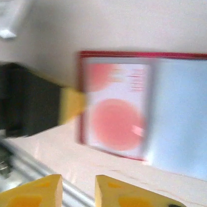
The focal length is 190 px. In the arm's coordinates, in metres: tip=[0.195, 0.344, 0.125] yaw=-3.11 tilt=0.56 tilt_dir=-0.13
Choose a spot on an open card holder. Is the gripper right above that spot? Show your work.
Open card holder: at (155, 114)
Going straight down, the gripper lands at: (137, 117)
Offset right in the image ≈ 0.015 m
Offset up in the image ≈ 0.007 m
Image right, in the arm's axes = (cos(yaw), sin(yaw)) = (cos(-3.11), sin(-3.11)) = (-1.000, -0.032)
Image up, in the arm's axes = (-sin(yaw), cos(yaw)) = (0.032, -1.000)
Move = offset right * image right + offset up * image up = 0.015 * (-1.000, -0.032) + 0.007 * (0.032, -1.000) = (-0.015, -0.007) m
Target = tip + move = (0.195, 0.344) + (-0.015, -0.007) = (0.180, 0.337) m
Length of the move = sqrt((-0.015)^2 + (-0.007)^2) = 0.017 m
Lined up (within 0.02 m)? 0.017 < 0.02, so yes
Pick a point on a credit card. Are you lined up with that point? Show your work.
Credit card: at (116, 112)
Going straight down, the gripper lands at: (137, 117)
Offset right in the image ≈ -0.021 m
Offset up in the image ≈ 0.000 m
Image right, in the arm's axes = (cos(yaw), sin(yaw)) = (cos(-3.11), sin(-3.11)) = (-1.000, -0.032)
Image up, in the arm's axes = (-sin(yaw), cos(yaw)) = (0.032, -1.000)
Move = offset right * image right + offset up * image up = -0.021 * (-1.000, -0.032) + 0.000 * (0.032, -1.000) = (0.021, 0.001) m
Target = tip + move = (0.195, 0.344) + (0.021, 0.001) = (0.216, 0.345) m
Length of the move = sqrt(0.021^2 + 0.001^2) = 0.021 m
Lined up (within 0.02 m)? 0.021 >= 0.02, so no
